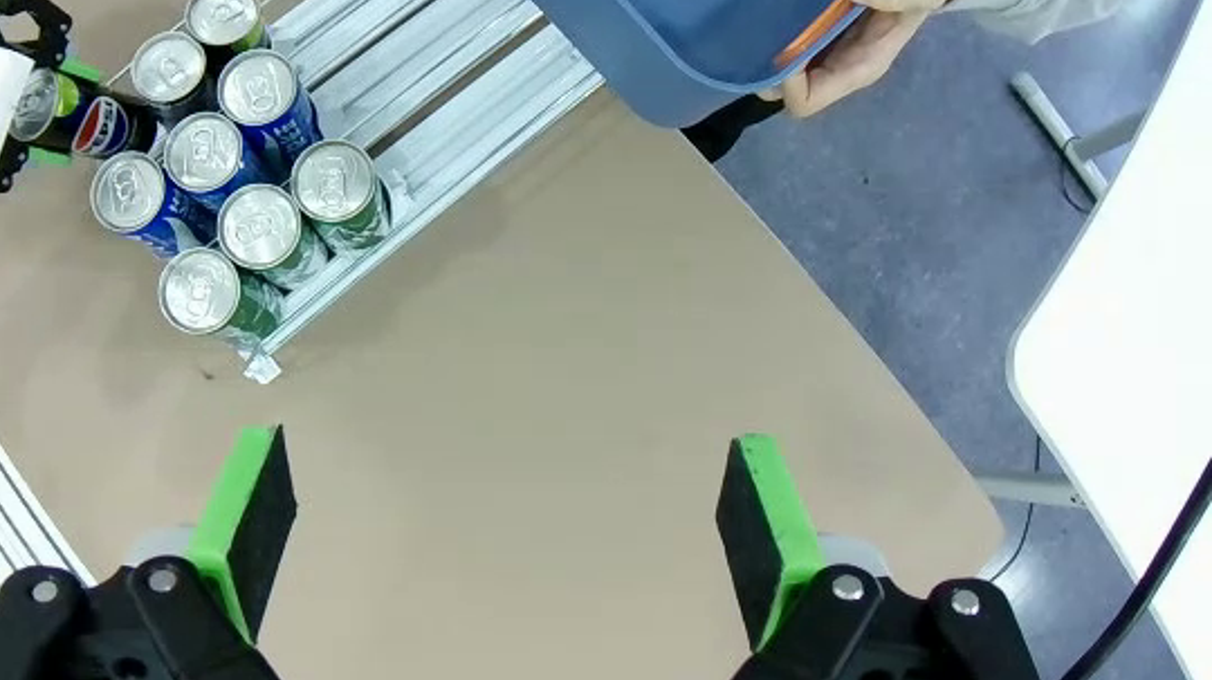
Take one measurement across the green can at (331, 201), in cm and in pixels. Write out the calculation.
Actual size ≈ 4.9 cm
Endpoints: (306, 214), (378, 178)
Size in the image = √((378 − 306)² + (214 − 178)²) = 80 px
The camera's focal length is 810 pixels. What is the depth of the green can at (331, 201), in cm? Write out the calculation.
Depth = focal length × actual size ÷ size in the image = 810 × 4.9 ÷ 80 = 49.6 cm
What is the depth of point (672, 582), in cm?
57.2
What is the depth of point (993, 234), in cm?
158.9
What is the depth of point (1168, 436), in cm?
61.4
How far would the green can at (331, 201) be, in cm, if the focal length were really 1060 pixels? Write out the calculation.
Depth = focal length × actual size ÷ size in the image = 1060 × 4.9 ÷ 80 = 64.9 cm
